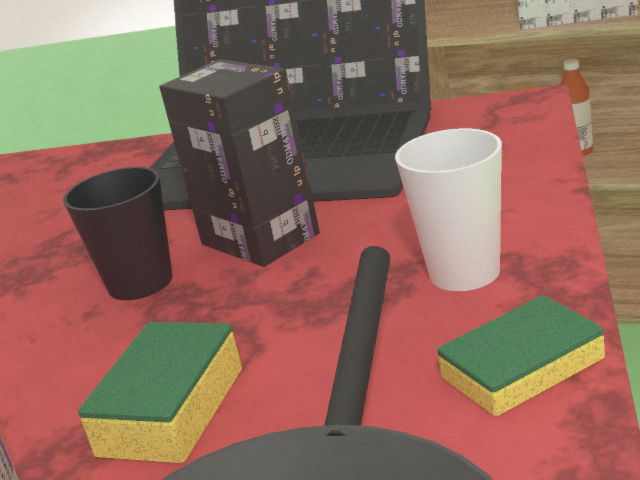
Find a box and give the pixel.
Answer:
(242, 159)

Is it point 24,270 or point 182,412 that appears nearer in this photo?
point 182,412

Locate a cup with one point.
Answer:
(455,204)

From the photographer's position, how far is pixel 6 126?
421.5cm

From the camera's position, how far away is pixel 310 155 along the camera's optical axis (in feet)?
3.490

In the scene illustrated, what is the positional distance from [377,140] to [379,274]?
0.385 metres

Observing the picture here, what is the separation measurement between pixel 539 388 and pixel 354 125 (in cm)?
52.1

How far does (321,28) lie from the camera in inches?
45.35

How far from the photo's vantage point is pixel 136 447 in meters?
0.670

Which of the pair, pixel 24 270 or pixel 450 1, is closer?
pixel 24 270

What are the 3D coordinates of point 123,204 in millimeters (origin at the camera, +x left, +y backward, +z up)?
(161, -829, 29)

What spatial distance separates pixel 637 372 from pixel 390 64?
1.130 m

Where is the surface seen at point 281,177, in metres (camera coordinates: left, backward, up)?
(0.033, -0.879, 0.054)

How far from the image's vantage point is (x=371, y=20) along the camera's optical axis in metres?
1.134

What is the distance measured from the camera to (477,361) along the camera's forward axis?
2.176 feet

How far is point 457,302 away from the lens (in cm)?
78.0

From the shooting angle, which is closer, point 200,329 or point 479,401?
point 479,401

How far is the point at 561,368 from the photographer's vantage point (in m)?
0.663

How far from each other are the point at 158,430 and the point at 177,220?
1.265ft
